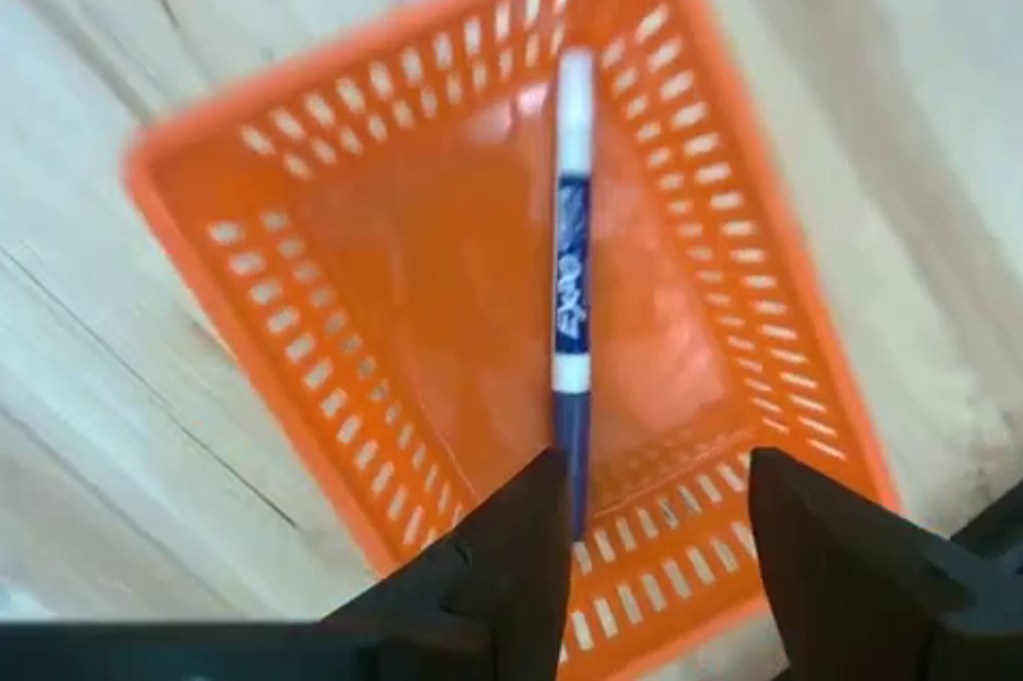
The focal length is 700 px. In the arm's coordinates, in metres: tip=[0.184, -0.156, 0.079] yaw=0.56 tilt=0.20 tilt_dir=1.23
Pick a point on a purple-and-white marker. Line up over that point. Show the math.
Purple-and-white marker: pixel (573, 242)
Where the gripper would land: (587, 349)
Offset right in the picture ~ -0.004 m
Offset up in the picture ~ 0.029 m
Picture right, in the arm's axes = (cos(yaw), sin(yaw)) = (cos(0.56), sin(0.56)) = (0.847, 0.531)
Picture up, in the arm's axes = (-sin(yaw), cos(yaw)) = (-0.531, 0.847)
Move = offset right * picture right + offset up * picture up = -0.004 * (0.847, 0.531) + 0.029 * (-0.531, 0.847) = (-0.019, 0.022) m
New position = tip + move = (0.184, -0.156) + (-0.019, 0.022) = (0.165, -0.134) m
Length of the move = sqrt((-0.019)**2 + 0.022**2) = 0.029 m
Lined up to begin with (within 0.02 m)? 0.029 >= 0.02, so no
